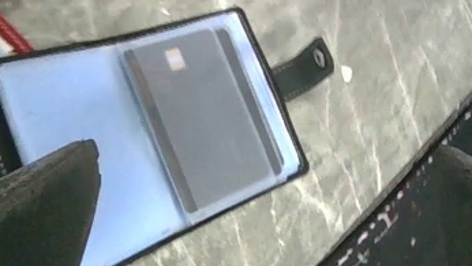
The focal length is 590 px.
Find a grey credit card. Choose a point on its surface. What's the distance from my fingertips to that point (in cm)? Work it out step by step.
Where the fingertips would meet: at (264, 156), depth ≈ 14.9 cm
Grey credit card: at (187, 77), depth ≈ 30.3 cm
Forward = object depth − fingertip depth = 30.3 − 14.9 = 15.4 cm
Right of the fingertips ≈ -4.6 cm
Down from the fingertips ≈ -2.2 cm
Straight-line distance = √(forward² + right² + down²) = √(15.4² + (-4.6)² + (-2.2)²) = 16.2 cm
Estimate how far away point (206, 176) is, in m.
0.29
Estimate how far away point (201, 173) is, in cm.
29.2
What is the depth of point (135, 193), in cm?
27.0
